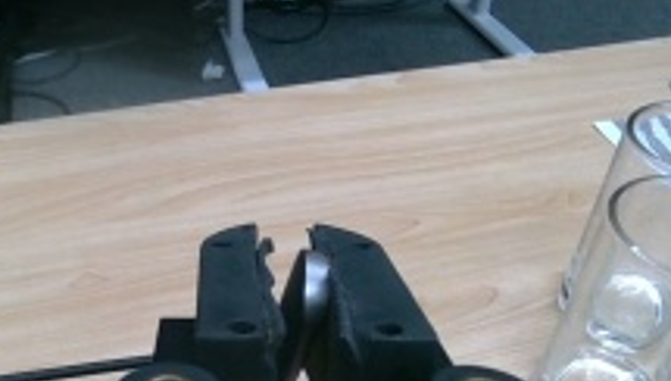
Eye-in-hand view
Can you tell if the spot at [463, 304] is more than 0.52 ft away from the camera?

yep

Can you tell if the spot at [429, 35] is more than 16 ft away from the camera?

nope

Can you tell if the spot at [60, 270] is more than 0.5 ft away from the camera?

yep

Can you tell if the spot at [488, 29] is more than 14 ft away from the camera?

nope

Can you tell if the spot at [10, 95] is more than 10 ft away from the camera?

nope

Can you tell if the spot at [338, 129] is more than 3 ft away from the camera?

nope

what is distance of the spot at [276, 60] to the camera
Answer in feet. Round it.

6 ft

